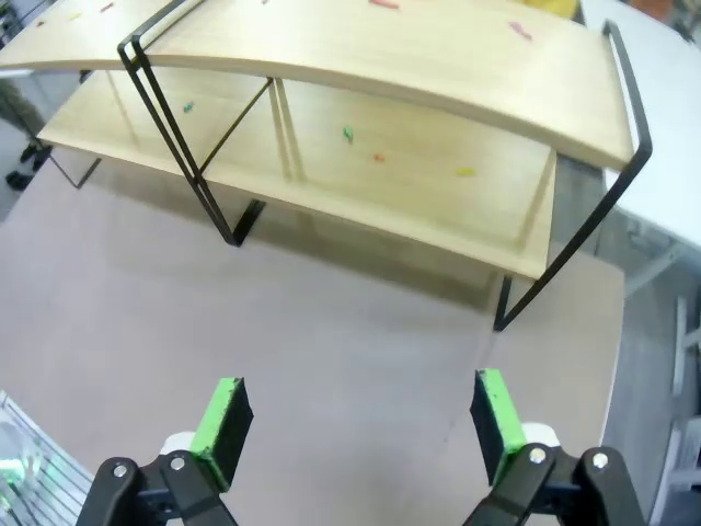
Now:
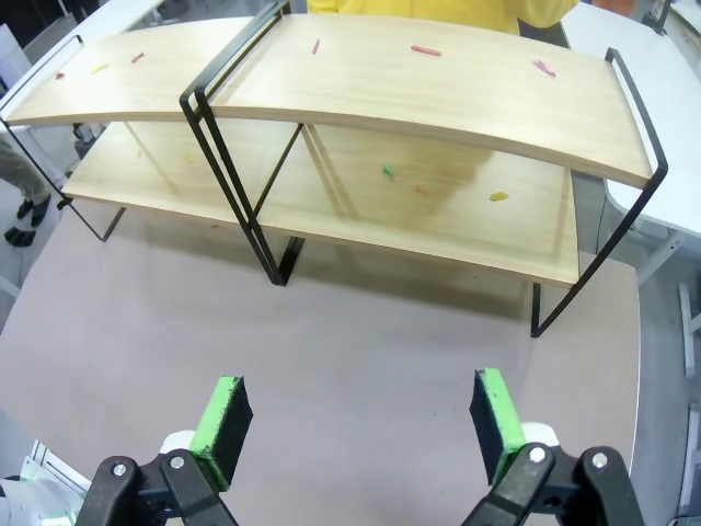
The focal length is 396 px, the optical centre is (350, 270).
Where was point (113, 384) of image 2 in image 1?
[66, 331]
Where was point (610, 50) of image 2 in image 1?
[607, 23]
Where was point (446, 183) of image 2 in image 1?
[410, 152]
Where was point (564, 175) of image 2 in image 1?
[548, 159]
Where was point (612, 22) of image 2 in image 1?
[637, 17]
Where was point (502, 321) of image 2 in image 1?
[463, 310]
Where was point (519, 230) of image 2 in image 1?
[483, 212]
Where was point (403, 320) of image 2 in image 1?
[355, 296]
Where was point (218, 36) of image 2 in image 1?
out of view
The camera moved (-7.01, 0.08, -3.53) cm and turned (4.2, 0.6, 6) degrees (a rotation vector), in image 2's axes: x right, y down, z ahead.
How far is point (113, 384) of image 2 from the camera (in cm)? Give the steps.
Match in image 1: (66, 331)
Lens distortion: too large to triangulate
Depth ≈ 55.4 cm
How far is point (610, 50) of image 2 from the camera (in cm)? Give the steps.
Match in image 1: (607, 23)
Lens distortion: too large to triangulate
Depth ≈ 31.9 cm
